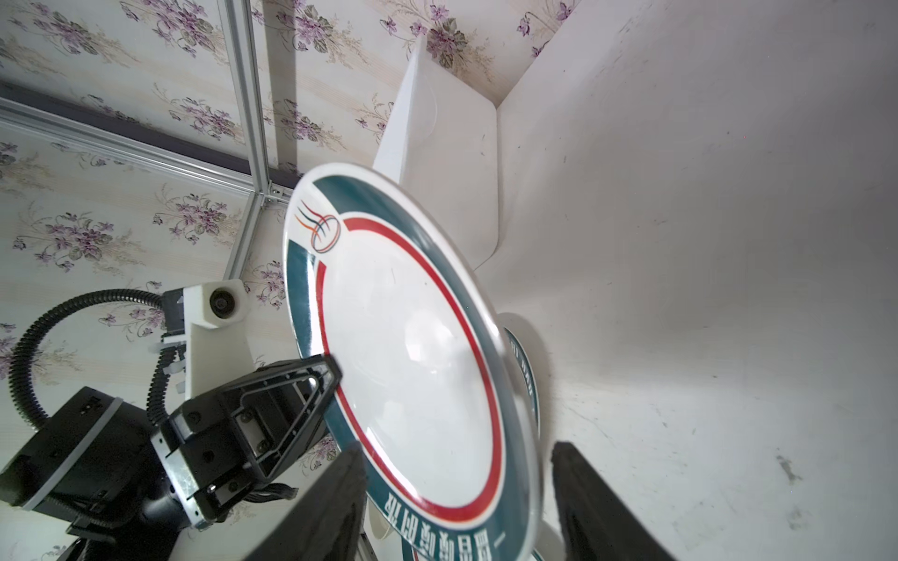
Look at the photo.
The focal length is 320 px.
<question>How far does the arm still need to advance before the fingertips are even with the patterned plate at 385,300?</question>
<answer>66 millimeters</answer>
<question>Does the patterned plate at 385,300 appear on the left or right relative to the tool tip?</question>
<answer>left</answer>
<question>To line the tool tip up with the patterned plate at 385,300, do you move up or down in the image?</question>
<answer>up</answer>
